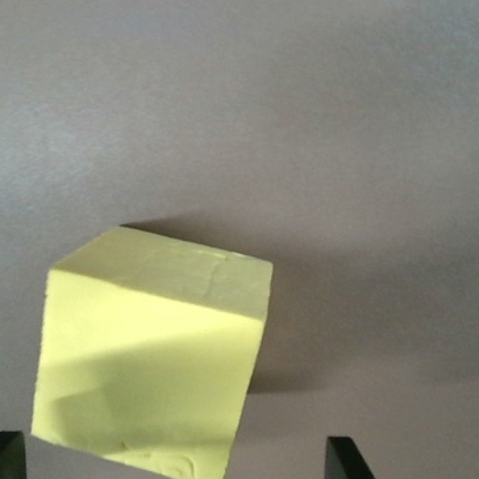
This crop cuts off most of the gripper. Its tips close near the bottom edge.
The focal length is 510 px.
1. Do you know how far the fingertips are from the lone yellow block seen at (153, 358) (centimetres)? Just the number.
4.1
